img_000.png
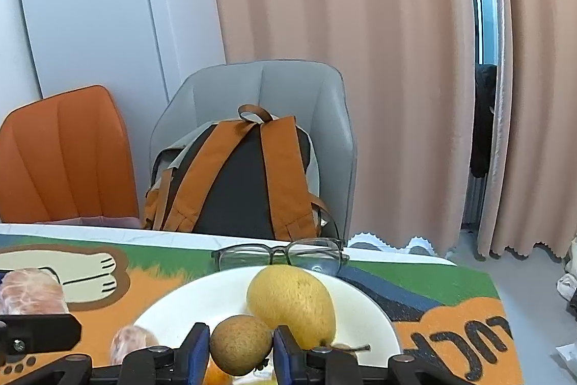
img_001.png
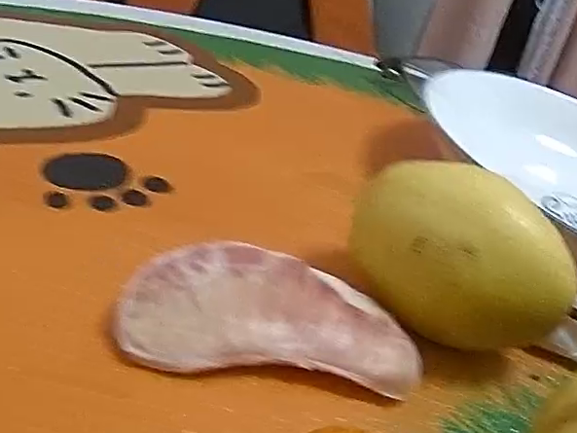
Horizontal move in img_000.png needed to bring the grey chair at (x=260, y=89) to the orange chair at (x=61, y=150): left.
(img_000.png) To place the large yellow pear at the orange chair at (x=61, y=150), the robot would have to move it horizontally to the left in the image.
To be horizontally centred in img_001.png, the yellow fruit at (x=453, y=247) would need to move left.
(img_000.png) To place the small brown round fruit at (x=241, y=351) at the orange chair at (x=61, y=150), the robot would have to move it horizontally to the left in the image.
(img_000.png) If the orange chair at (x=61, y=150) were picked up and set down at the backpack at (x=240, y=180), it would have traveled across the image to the right.
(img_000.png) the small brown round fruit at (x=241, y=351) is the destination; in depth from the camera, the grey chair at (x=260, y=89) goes closer
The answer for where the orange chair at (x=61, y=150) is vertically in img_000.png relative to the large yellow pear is up.
